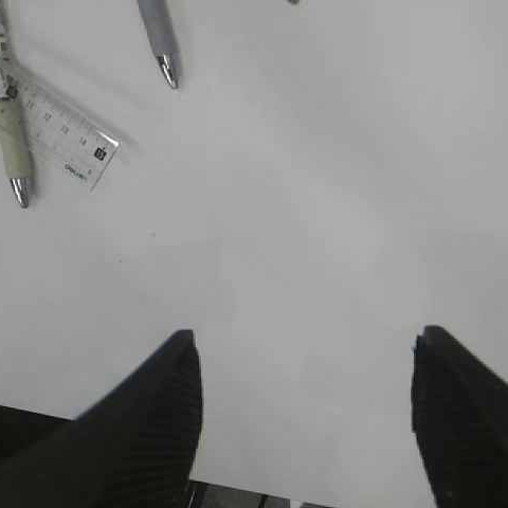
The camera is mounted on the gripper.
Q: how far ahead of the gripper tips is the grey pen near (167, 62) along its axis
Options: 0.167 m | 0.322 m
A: 0.167 m
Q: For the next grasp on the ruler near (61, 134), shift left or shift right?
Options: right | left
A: left
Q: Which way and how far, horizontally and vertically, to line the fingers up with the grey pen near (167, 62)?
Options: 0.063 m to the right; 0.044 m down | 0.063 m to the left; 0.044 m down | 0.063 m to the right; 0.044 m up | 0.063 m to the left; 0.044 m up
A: 0.063 m to the left; 0.044 m up
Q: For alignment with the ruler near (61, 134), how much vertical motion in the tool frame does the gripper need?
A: 0.012 m up
